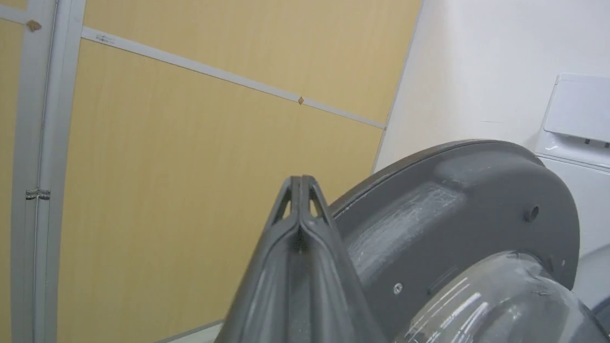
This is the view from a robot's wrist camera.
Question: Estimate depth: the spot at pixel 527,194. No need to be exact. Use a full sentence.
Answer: From where the picture was taken, the spot at pixel 527,194 is about 20 cm away.

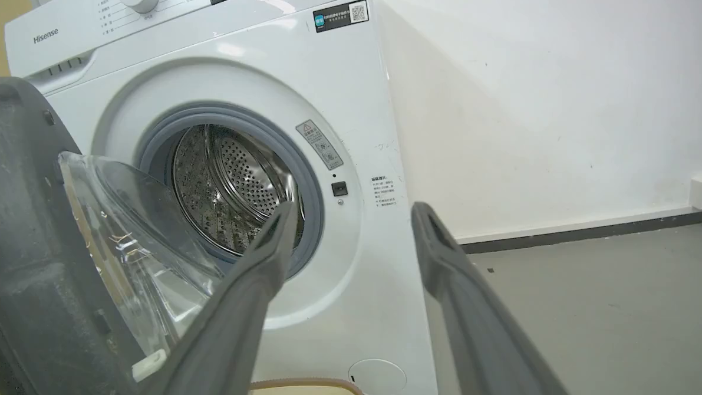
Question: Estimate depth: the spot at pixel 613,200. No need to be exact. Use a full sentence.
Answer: From where the picture was taken, the spot at pixel 613,200 is about 88 cm away.

